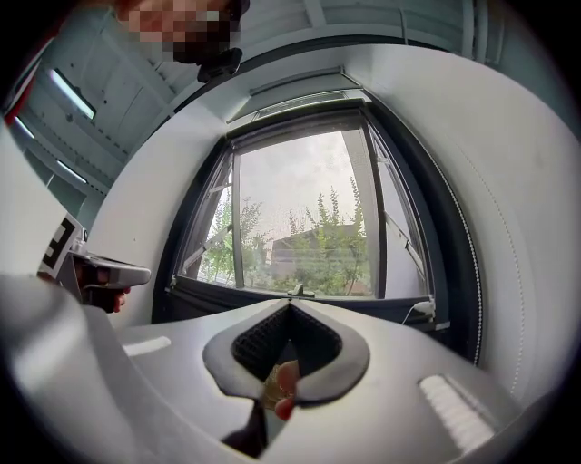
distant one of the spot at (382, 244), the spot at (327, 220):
the spot at (327, 220)
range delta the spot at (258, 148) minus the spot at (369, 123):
28 cm
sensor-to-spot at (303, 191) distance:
61 cm
